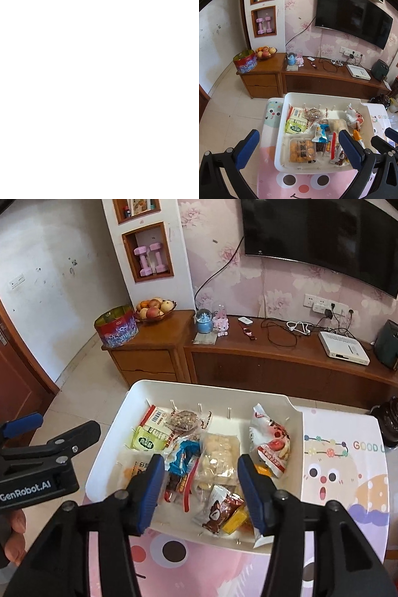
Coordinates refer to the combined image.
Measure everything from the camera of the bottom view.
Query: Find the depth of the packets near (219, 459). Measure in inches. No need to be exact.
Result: 10 inches.
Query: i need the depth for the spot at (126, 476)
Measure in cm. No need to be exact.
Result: 28 centimetres.
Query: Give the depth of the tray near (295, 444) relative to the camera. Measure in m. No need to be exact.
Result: 0.27 metres.
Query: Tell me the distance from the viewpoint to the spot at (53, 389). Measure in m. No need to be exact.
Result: 1.53 metres.
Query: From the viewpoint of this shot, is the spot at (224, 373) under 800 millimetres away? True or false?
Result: False.
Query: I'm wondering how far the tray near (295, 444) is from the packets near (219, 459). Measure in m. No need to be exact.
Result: 0.13 metres.
